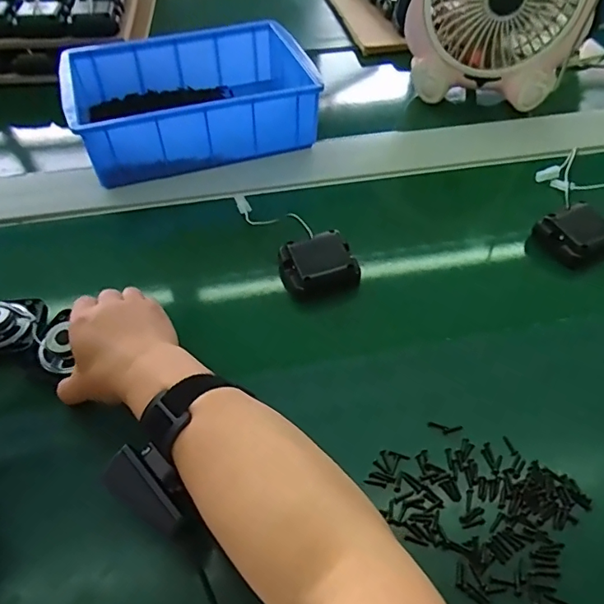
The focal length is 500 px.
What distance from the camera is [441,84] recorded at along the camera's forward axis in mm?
700

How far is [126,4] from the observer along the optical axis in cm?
77.0

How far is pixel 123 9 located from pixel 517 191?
69.3 centimetres

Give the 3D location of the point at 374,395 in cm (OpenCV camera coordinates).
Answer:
(6.3, 8.1, 43.5)

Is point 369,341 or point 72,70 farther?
point 72,70

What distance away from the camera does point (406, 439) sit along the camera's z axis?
403mm

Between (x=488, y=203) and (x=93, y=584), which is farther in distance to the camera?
(x=488, y=203)

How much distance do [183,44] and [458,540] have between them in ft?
2.217

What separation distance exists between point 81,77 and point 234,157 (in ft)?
0.768

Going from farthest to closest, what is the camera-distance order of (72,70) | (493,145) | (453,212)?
(453,212)
(493,145)
(72,70)

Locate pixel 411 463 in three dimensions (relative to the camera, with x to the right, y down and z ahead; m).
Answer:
(0.085, 0.126, 0.388)

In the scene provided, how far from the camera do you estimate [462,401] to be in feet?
1.397

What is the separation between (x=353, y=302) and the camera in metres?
0.509

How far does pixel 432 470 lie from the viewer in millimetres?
384

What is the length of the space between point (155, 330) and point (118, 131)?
10.63 inches

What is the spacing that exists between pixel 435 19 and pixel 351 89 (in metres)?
1.997

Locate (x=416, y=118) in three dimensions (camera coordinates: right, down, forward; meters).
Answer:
(0.167, -0.268, 0.726)

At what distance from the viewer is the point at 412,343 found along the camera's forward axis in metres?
0.481

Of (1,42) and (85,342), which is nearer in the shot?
(85,342)

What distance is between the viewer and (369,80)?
2.494 m

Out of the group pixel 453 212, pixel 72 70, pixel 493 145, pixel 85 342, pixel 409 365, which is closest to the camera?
pixel 85 342

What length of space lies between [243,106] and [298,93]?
67mm

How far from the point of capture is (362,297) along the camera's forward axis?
511 mm
